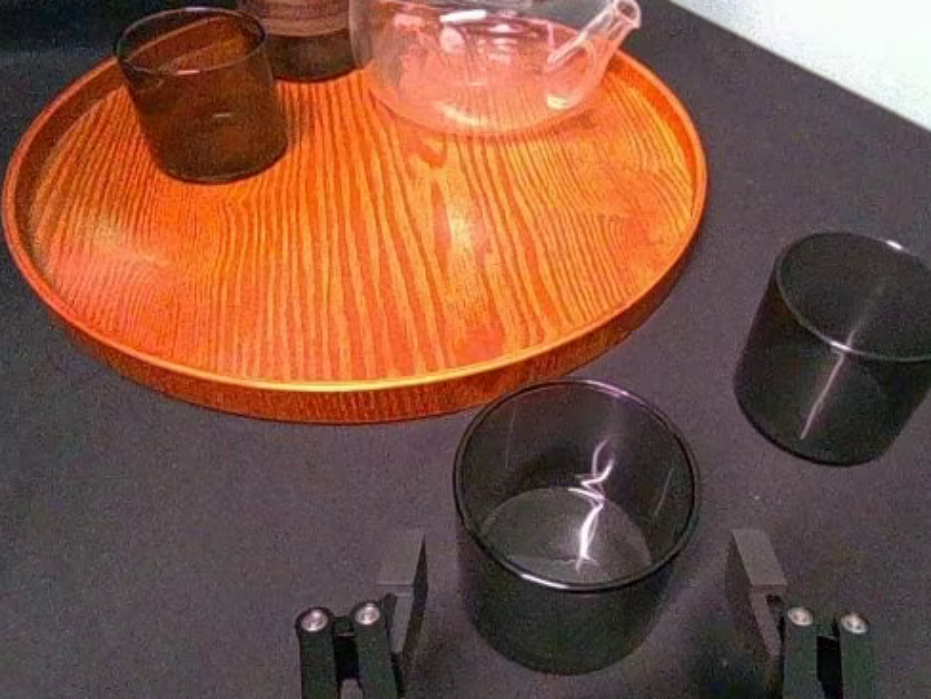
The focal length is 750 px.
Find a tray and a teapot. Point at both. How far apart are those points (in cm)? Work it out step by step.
Tray: at (378, 268), depth ≈ 32.6 cm
Teapot: at (479, 46), depth ≈ 36.1 cm
Gap in the image plane ≈ 11.7 cm
Depth gap = 36.1 − 32.6 = 3.5 cm
Straight-line distance = √(gap in the image plane² + depth gap²) = √(11.7² + 3.5²) = 12.2 cm
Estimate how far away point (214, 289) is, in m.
0.311
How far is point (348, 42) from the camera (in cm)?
42.5
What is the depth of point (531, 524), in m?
0.246
